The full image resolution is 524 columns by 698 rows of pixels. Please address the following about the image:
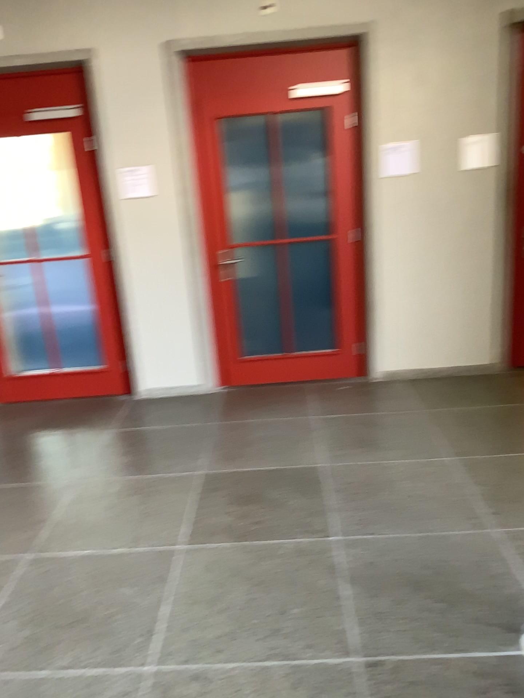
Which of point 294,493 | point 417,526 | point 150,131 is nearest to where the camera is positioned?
point 417,526

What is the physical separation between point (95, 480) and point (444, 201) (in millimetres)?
2996

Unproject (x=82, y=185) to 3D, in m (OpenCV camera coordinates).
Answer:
(-1.31, -1.17, 4.16)

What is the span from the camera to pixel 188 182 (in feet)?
13.5

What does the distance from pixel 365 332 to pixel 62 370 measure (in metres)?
2.44

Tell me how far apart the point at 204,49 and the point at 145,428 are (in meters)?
2.57

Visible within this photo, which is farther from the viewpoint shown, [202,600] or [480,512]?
[480,512]

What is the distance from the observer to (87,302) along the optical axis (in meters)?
4.55

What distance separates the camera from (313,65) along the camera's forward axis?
393cm

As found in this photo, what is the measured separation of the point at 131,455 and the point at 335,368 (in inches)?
69.4

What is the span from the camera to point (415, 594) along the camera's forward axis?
219 cm

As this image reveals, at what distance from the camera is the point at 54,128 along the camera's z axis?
4.05 meters

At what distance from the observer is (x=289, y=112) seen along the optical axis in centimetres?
402

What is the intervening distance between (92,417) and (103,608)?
6.84ft

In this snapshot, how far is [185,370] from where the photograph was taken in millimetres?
4492

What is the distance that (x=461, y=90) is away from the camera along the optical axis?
154 inches

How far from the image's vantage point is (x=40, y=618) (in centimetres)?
221

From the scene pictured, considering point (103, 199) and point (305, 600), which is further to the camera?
point (103, 199)

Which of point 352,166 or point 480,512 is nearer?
point 480,512

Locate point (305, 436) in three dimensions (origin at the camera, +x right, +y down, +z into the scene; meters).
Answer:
(0.27, 0.56, 3.60)

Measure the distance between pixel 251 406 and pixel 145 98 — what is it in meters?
2.25

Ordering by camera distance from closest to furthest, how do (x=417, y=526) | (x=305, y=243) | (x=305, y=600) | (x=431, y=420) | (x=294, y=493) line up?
(x=305, y=600) < (x=417, y=526) < (x=294, y=493) < (x=431, y=420) < (x=305, y=243)

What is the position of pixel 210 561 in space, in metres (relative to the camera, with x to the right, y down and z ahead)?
(-0.23, 0.92, 2.46)
